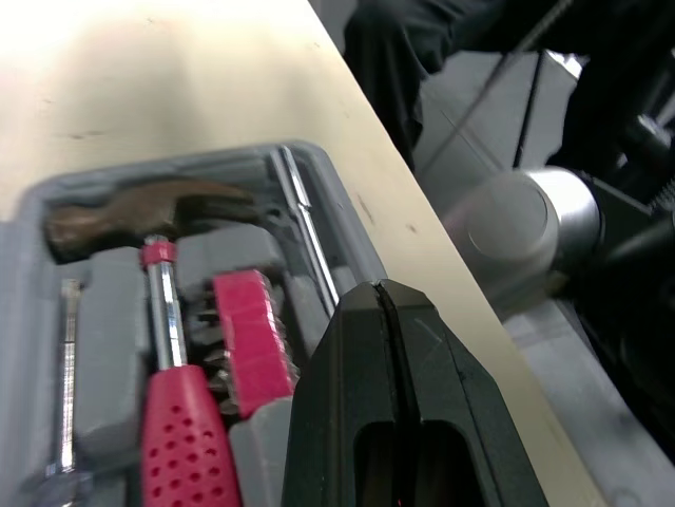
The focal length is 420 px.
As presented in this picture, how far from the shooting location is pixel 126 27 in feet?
0.825

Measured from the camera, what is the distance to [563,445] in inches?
4.94

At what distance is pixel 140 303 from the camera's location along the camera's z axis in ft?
0.416

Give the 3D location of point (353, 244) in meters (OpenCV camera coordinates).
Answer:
(0.004, -0.004, 0.145)

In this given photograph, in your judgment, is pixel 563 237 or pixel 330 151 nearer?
pixel 330 151

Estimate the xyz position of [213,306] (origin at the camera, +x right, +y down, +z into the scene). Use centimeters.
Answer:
(-4.0, 1.6, 12.8)

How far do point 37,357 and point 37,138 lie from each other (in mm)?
123

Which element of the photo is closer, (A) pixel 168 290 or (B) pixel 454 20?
(A) pixel 168 290

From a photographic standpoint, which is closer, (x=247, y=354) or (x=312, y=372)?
(x=312, y=372)

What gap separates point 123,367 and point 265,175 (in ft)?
0.293

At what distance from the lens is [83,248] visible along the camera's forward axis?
0.463ft

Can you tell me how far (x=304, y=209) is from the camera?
0.155 metres

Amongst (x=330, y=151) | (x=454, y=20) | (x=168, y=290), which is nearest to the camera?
(x=168, y=290)

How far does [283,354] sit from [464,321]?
0.219 feet

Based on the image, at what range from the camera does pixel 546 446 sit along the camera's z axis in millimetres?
124

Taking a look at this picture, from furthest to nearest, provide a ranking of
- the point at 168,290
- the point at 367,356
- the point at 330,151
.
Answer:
the point at 330,151 > the point at 168,290 > the point at 367,356

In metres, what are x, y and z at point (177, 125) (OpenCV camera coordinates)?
(-0.079, -0.062, 0.198)

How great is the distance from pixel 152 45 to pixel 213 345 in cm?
20.6

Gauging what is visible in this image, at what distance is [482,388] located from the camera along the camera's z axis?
2.53 inches

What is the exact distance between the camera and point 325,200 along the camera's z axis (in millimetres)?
157

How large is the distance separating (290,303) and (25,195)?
104 mm

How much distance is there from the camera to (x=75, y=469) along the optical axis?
9.9cm

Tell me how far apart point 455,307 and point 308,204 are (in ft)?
0.218
